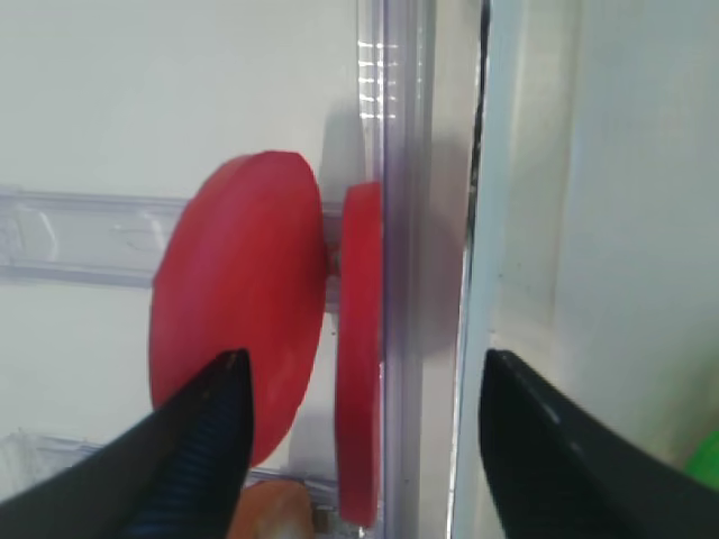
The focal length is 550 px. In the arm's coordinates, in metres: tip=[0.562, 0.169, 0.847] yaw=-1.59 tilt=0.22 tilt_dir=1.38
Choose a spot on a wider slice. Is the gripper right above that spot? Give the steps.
Wider slice: at (242, 304)
Where the gripper would land: (365, 371)
Offset right in the picture ≈ -0.025 m
Offset up in the picture ≈ 0.016 m
Picture right, in the arm's axes = (cos(yaw), sin(yaw)) = (cos(-1.59), sin(-1.59)) = (-0.019, -1.000)
Picture up, in the arm's axes = (-sin(yaw), cos(yaw)) = (1.000, -0.019)
Move = offset right × picture right + offset up × picture up = -0.025 × (-0.019, -1.000) + 0.016 × (1.000, -0.019) = (0.016, 0.025) m
Target = tip + move = (0.562, 0.169) + (0.016, 0.025) = (0.578, 0.194) m
Length of the move = √(0.016² + 0.025²) = 0.030 m
Lined up (within 0.02 m)? 0.030 ≥ 0.02, so no
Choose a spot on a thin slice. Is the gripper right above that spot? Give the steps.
Thin slice: at (360, 338)
Where the gripper would land: (365, 371)
Offset right in the picture ≈ 0.002 m
Offset up in the picture ≈ 0.015 m
Picture right, in the arm's axes = (cos(yaw), sin(yaw)) = (cos(-1.59), sin(-1.59)) = (-0.019, -1.000)
Picture up, in the arm's axes = (-sin(yaw), cos(yaw)) = (1.000, -0.019)
Move = offset right × picture right + offset up × picture up = 0.002 × (-0.019, -1.000) + 0.015 × (1.000, -0.019) = (0.015, -0.002) m
Target = tip + move = (0.562, 0.169) + (0.015, -0.002) = (0.577, 0.167) m
Length of the move = √(0.015² + (-0.002)²) = 0.015 m
Lined up (within 0.02 m)? 0.015 < 0.02, so yes
